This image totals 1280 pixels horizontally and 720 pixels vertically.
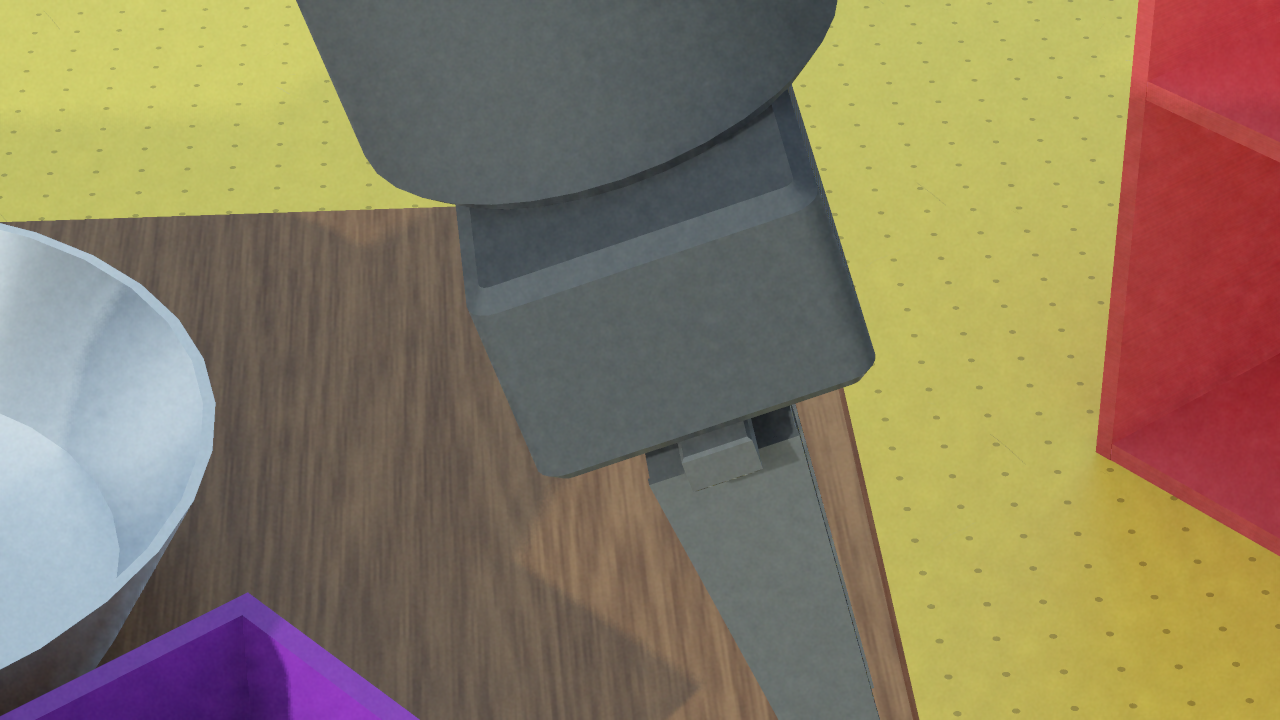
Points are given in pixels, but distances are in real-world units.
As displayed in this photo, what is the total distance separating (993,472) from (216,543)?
47.46 inches

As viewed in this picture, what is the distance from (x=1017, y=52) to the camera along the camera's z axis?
2438mm

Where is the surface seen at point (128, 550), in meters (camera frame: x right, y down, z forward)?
(-0.127, 0.047, 0.768)

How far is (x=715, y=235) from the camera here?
0.398 meters

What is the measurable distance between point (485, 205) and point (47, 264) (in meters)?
0.432

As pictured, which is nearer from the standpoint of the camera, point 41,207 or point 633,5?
point 633,5

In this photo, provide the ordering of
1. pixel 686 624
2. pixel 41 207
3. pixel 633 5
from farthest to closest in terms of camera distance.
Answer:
pixel 41 207 > pixel 686 624 > pixel 633 5

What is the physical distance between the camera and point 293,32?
2469mm

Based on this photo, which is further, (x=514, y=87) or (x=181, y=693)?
(x=181, y=693)

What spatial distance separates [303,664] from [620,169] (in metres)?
0.298

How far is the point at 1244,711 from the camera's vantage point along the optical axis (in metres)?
1.745

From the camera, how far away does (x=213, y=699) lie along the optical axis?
27.50 inches

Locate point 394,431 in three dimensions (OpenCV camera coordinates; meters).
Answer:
(-0.066, 0.019, 0.830)

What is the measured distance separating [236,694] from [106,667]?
0.037 metres

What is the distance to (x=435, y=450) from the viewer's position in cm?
82.2

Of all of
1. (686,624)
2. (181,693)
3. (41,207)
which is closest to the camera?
(181,693)

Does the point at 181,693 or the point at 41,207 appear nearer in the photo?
the point at 181,693

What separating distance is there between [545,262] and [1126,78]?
6.714 feet

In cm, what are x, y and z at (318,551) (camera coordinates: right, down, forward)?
(-8.1, 4.9, 78.4)

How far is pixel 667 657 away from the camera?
0.747 meters

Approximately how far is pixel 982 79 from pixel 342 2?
2028mm

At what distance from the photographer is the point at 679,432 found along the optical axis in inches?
16.31

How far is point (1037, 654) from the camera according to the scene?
5.870 ft
